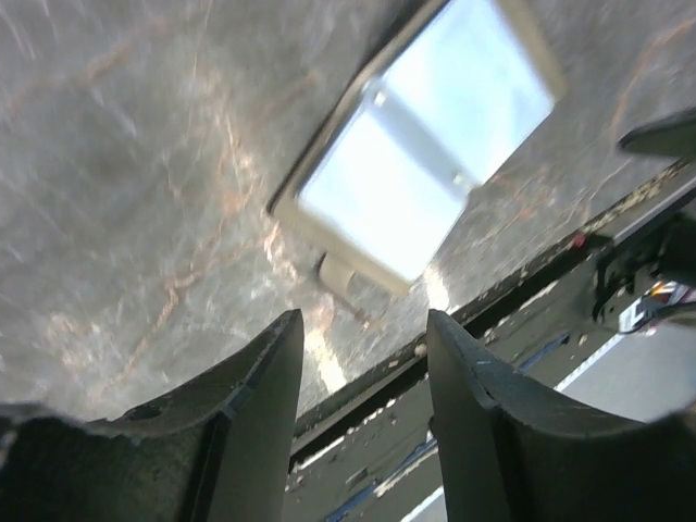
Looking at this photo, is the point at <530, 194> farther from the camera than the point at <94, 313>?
Yes.

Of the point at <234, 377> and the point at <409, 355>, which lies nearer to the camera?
From the camera's viewpoint, the closer of the point at <234, 377> and the point at <409, 355> is the point at <234, 377>.

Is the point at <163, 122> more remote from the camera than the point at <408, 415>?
No.

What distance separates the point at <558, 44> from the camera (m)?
The point at <558, 44> is at a depth of 0.287 m.

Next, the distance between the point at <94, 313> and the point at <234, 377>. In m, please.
A string stretched from the point at <94, 313> to the point at <234, 377> would measure 0.137 m.

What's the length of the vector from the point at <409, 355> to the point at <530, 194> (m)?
A straight line from the point at <409, 355> to the point at <530, 194> would be 0.138 m long.

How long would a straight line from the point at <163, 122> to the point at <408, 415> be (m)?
The point at <408, 415> lies at a distance from the point at <163, 122> of about 0.244 m.

